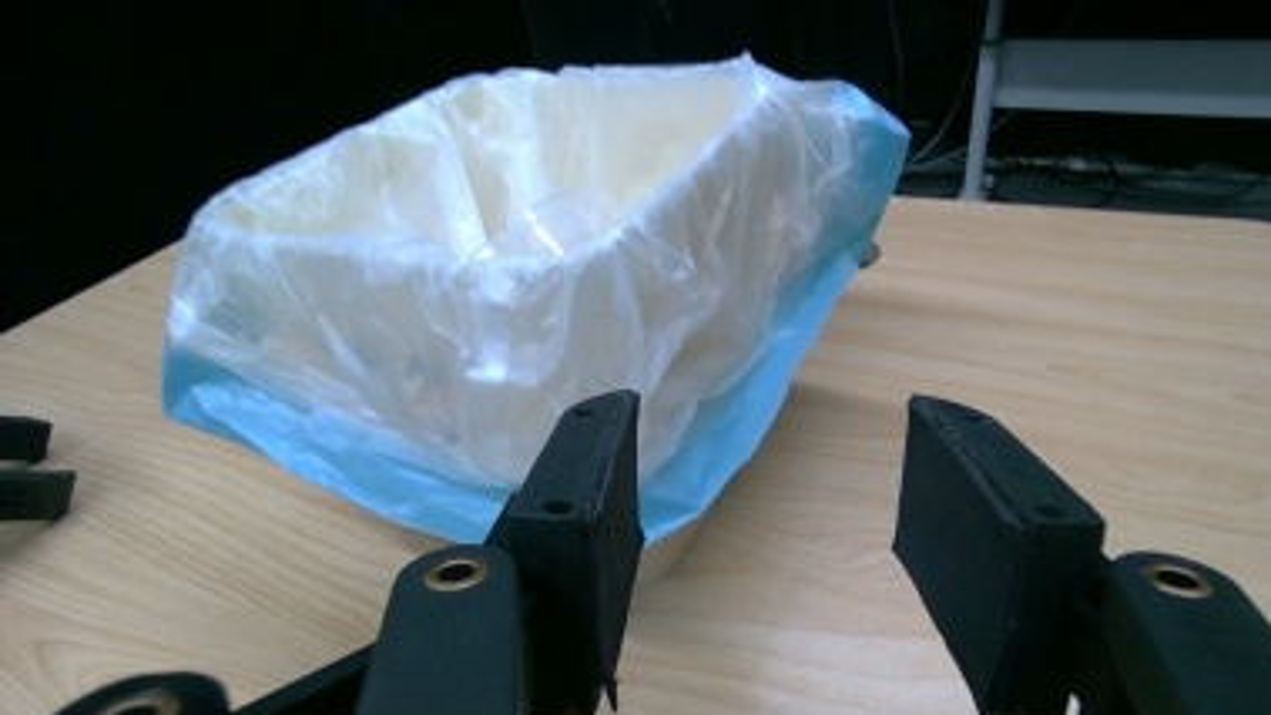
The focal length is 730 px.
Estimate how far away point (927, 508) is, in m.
0.094
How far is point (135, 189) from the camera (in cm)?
104.4
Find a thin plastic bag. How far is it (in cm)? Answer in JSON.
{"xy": [383, 327], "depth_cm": 20.1}
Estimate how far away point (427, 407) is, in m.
0.209
